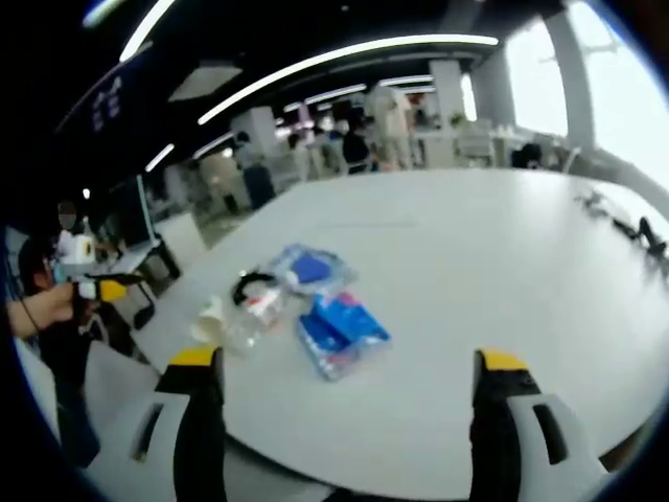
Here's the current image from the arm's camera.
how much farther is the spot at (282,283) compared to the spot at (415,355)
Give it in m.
It's 0.16 meters deeper.

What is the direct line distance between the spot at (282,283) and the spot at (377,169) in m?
Looks like 2.29 meters.

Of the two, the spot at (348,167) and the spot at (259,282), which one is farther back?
Farther: the spot at (348,167)

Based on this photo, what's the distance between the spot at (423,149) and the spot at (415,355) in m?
That's roughly 3.16 meters.

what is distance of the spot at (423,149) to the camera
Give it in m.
2.76 meters, roughly.

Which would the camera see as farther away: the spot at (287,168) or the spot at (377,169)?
The farther one is the spot at (287,168).

